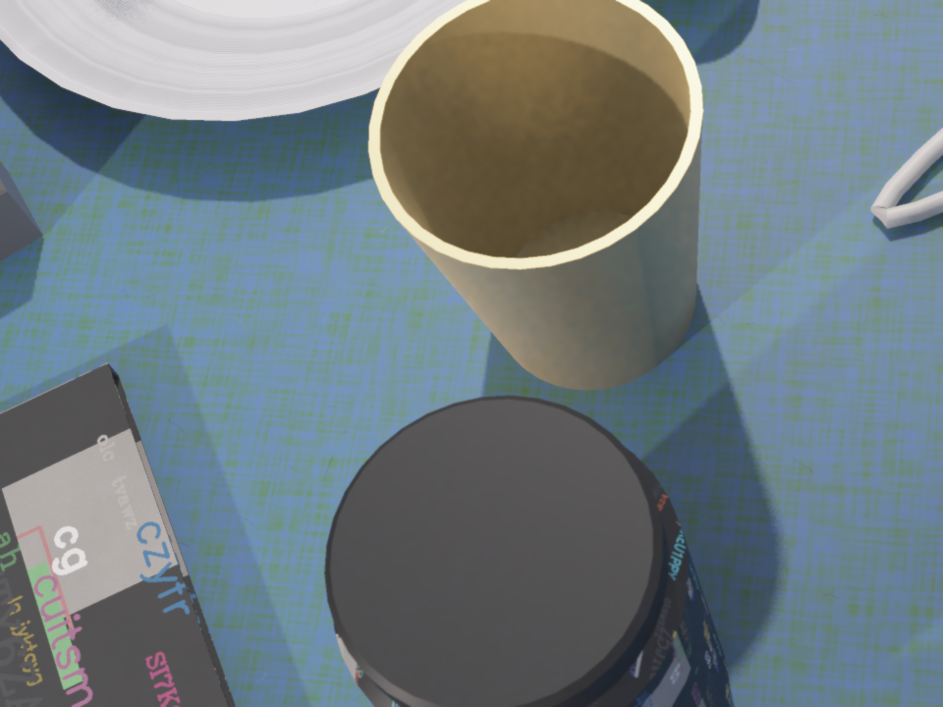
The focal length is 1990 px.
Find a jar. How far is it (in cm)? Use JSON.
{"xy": [517, 569], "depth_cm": 45.9}
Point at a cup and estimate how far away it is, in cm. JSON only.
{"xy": [552, 176], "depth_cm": 62.3}
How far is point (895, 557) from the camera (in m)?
0.573
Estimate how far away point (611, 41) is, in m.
0.566
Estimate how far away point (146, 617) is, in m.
0.603
